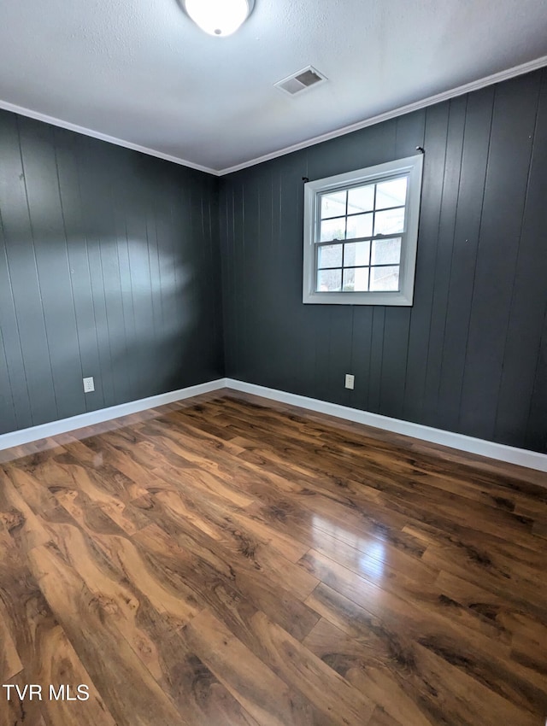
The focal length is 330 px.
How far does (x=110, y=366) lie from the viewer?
10.1ft

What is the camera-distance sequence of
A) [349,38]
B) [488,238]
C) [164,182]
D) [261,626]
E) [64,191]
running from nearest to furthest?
[261,626], [349,38], [488,238], [64,191], [164,182]

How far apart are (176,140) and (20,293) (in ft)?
6.03

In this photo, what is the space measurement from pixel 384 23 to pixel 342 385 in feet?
7.86

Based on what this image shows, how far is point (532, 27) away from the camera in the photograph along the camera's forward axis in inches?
64.6

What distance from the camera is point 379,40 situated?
1.73m

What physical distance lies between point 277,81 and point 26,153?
1.92 metres

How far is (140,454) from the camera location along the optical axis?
243cm

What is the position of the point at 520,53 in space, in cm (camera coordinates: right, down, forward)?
(138, -173, 182)

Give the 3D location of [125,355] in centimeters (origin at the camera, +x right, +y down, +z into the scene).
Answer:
(-144, -7, 318)

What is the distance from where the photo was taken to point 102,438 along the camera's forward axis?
2.71m

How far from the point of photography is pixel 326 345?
313cm

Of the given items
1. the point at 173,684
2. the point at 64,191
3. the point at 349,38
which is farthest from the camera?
the point at 64,191

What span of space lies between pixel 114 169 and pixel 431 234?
9.02ft

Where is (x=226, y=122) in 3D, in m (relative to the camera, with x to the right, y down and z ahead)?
(-0.37, -1.90, 2.58)

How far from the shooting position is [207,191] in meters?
3.64

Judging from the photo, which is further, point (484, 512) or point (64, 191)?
point (64, 191)

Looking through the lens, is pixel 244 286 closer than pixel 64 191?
No

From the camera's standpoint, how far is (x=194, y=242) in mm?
3602

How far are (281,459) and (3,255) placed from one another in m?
2.53

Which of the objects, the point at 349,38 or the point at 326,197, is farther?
the point at 326,197

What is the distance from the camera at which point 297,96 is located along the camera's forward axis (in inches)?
87.7

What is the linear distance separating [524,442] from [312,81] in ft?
8.99
